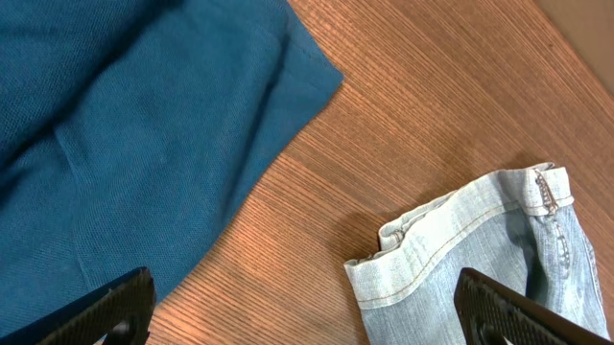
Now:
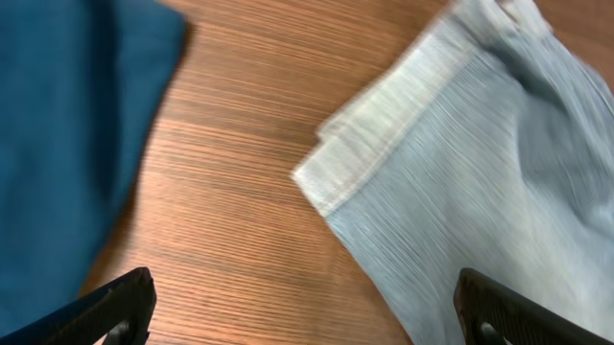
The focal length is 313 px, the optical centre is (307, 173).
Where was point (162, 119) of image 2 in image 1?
[286, 155]
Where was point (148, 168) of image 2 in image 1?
[256, 193]
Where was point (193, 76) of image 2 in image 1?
[324, 127]
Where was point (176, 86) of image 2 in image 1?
[307, 131]
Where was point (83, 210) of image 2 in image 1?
[203, 221]
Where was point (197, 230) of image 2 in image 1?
[276, 263]
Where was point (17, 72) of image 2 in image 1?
[192, 72]
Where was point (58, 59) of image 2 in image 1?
[234, 77]
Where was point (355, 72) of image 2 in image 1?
[444, 173]
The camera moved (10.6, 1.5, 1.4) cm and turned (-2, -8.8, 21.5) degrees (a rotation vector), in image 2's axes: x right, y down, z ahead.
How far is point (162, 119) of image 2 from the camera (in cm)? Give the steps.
Same point in image 1: (286, 155)
Lens distortion: small
With the camera's turn undone = (286, 155) rotated by (2, 8.8, -21.5) degrees = (326, 144)
Parallax in x = 326 - 162 = 164 px
Pixels from centre = 326 - 307 = 19 px
Depth = (focal length · move right - pixels from centre · move ahead) / parallax = (313 · 10.6 - 19 · 1.4) / 164 = (3317.8 - 26.6) / 164 = 3291.2 / 164 = 20.1 cm
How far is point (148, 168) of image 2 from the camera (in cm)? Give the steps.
Same point in image 1: (256, 193)
Lens distortion: small
With the camera's turn undone = (256, 193) rotated by (2, 8.8, -21.5) degrees = (312, 190)
Parallax in x = 312 - 148 = 164 px
Pixels from centre = 312 - 307 = 5 px
Depth = (focal length · move right - pixels from centre · move ahead) / parallax = (313 · 10.6 - 5 · 1.4) / 164 = (3317.8 - 7) / 164 = 3310.8 / 164 = 20.2 cm
